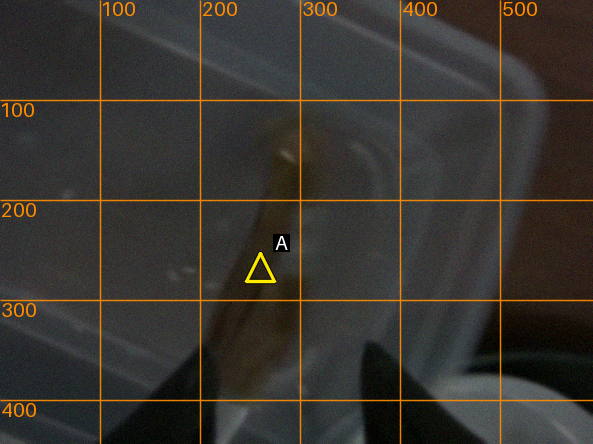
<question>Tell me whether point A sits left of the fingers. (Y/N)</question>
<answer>Y</answer>
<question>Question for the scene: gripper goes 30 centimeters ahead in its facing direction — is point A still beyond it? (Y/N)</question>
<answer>N</answer>
